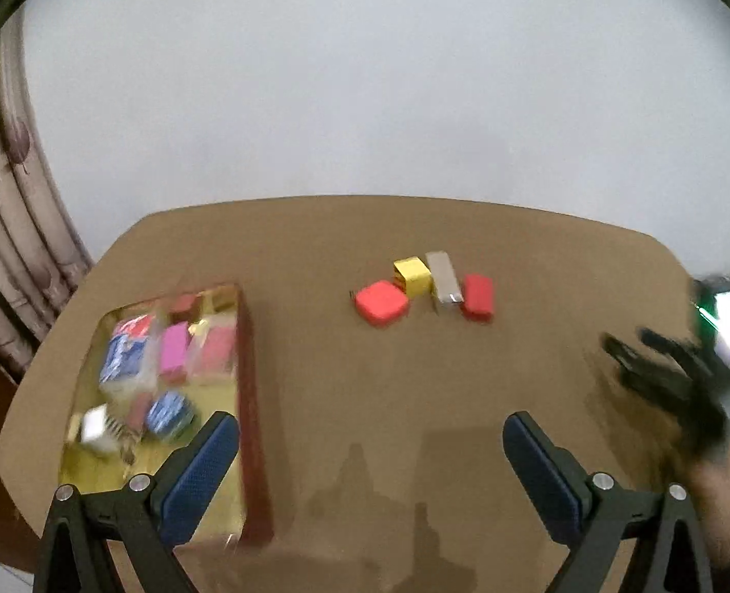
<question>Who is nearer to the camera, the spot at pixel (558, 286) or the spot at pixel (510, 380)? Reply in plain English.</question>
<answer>Should be the spot at pixel (510, 380).</answer>
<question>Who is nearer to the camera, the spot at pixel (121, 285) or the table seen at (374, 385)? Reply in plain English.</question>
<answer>Should be the table seen at (374, 385).</answer>
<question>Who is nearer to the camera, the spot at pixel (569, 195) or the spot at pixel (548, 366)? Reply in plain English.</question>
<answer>Should be the spot at pixel (548, 366).</answer>
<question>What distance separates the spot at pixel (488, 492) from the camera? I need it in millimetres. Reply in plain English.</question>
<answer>Approximately 190 mm.</answer>
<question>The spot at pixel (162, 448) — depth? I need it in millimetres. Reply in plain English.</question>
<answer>That's 208 mm.</answer>
